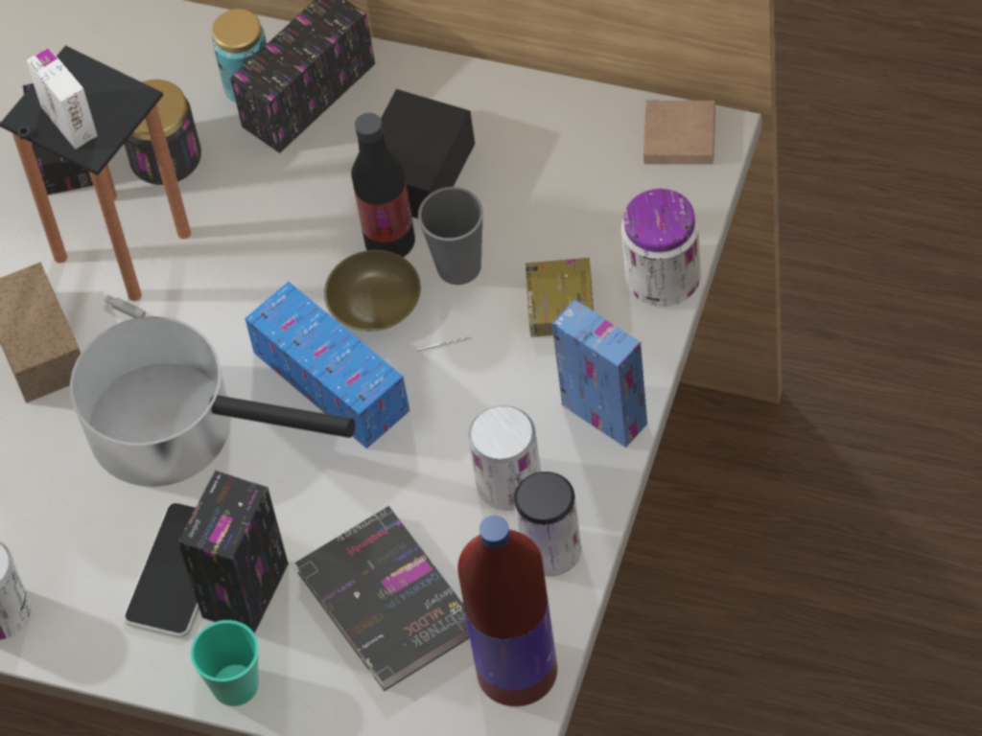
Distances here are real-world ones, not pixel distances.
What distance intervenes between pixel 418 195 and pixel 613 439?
15.06 inches

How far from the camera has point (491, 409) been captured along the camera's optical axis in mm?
3844

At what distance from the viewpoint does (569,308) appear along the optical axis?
3.83 metres

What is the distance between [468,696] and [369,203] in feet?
1.94

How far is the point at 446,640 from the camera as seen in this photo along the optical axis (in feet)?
12.45

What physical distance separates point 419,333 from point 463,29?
411mm

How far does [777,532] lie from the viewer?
462.2cm

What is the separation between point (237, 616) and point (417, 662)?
20.3 cm

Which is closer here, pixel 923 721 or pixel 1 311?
pixel 1 311

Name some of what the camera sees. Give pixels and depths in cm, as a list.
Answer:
- box (234, 550): 370.5 cm
- phone (165, 581): 388.0 cm

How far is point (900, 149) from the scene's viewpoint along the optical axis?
493.3 cm

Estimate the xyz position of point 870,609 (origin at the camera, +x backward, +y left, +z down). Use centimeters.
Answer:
(-455.0, -49.1, 31.3)

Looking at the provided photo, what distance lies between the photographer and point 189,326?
395.3cm

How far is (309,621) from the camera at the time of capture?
12.623 ft

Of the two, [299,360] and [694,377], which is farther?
[694,377]

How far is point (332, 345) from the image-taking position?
3.95 meters

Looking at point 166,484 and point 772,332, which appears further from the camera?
point 772,332

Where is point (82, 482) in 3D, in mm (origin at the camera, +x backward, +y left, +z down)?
(-3966, 460, 129)
